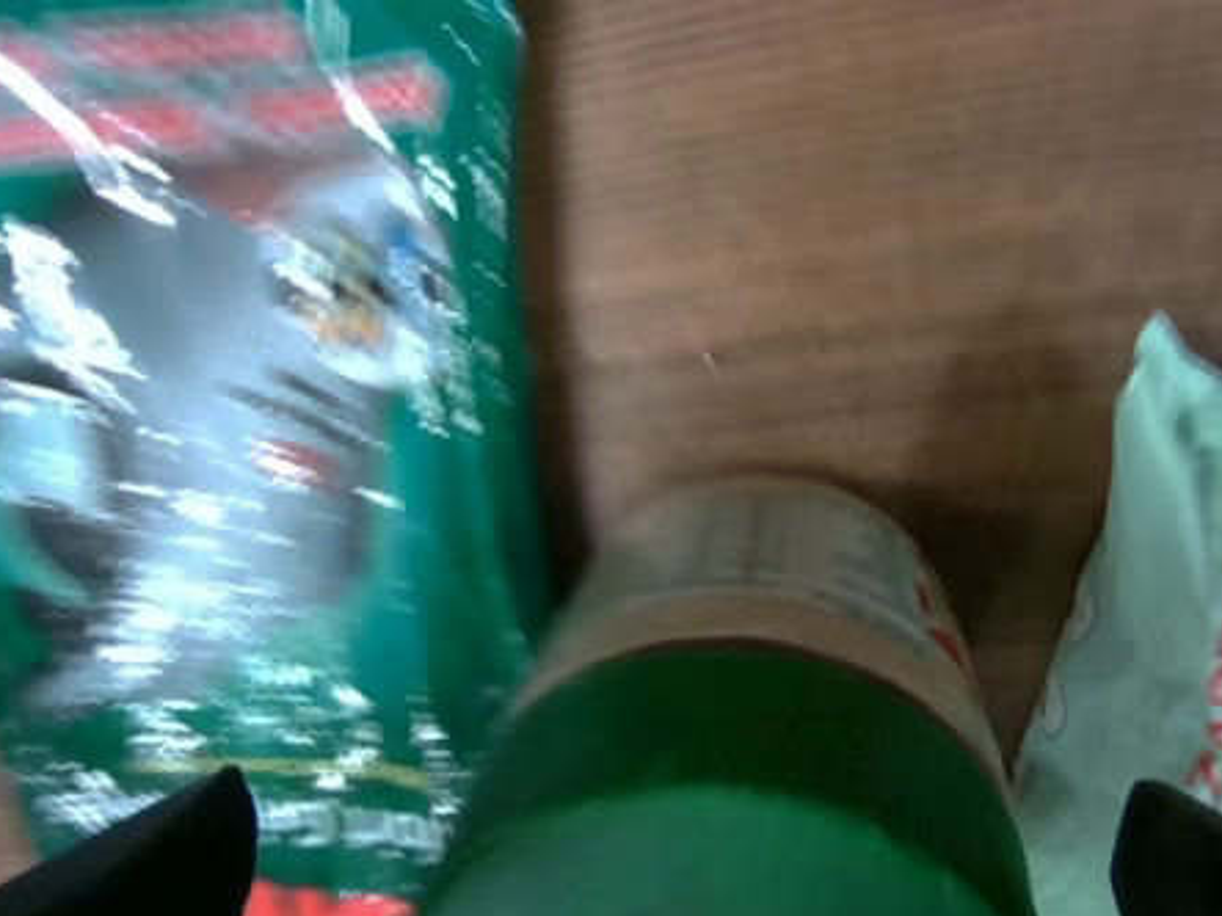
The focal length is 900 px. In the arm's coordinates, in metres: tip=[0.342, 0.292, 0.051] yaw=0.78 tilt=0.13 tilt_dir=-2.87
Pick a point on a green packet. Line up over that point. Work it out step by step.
Green packet: at (161, 249)
Spot straight below the gripper: (729, 558)
Error right in the picture ≈ -0.086 m
Error up in the picture ≈ 0.053 m
Picture right, in the arm's axes = (cos(yaw), sin(yaw)) = (cos(0.78), sin(0.78)) = (0.711, 0.703)
Picture up, in the arm's axes = (-sin(yaw), cos(yaw)) = (-0.703, 0.711)
Move = error right * picture right + error up * picture up = -0.086 * (0.711, 0.703) + 0.053 * (-0.703, 0.711) = (-0.098, -0.023) m
New position = tip + move = (0.342, 0.292) + (-0.098, -0.023) = (0.244, 0.269) m
Distance to move = sqrt((-0.098)^2 + (-0.023)^2) = 0.101 m
Lined up already (within 0.02 m)? 0.101 >= 0.02, so no
